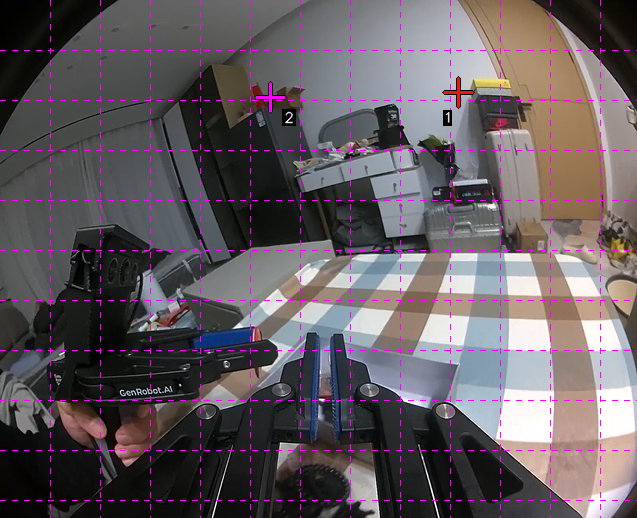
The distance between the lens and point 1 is 129 centimeters.
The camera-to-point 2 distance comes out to 190 centimeters.
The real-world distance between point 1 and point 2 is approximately 172 centimeters.
